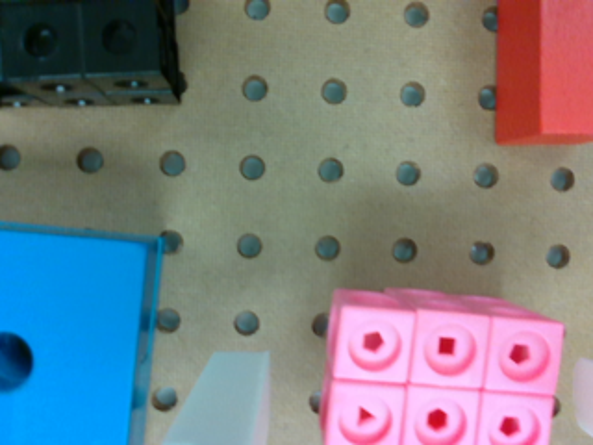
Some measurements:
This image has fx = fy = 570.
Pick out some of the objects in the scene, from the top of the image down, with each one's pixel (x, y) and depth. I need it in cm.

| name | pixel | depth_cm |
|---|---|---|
| red block | [545, 49] | 15.7 |
| black block | [54, 52] | 14.1 |
| blue block | [78, 310] | 15.2 |
| pink block | [371, 334] | 15.2 |
| pink block | [451, 347] | 15.2 |
| pink block | [525, 347] | 15.3 |
| pink block | [360, 414] | 15.0 |
| pink block | [434, 416] | 15.3 |
| pink block | [504, 418] | 15.6 |

